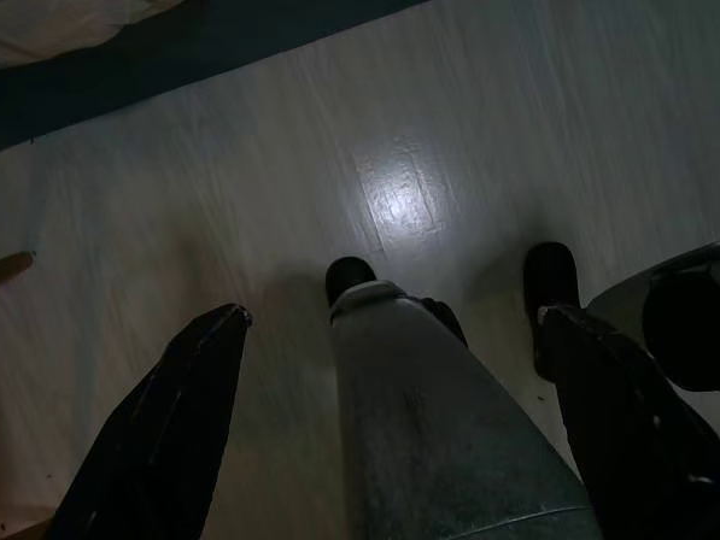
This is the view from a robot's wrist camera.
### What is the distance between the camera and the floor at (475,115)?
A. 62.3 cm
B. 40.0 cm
A.

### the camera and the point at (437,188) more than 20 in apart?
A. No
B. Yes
B.

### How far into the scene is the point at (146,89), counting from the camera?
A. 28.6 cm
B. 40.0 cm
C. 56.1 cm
C.

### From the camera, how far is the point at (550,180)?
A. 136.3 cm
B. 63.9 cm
B.

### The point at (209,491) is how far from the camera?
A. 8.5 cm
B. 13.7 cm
A.

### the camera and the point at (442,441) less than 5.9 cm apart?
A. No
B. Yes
A.

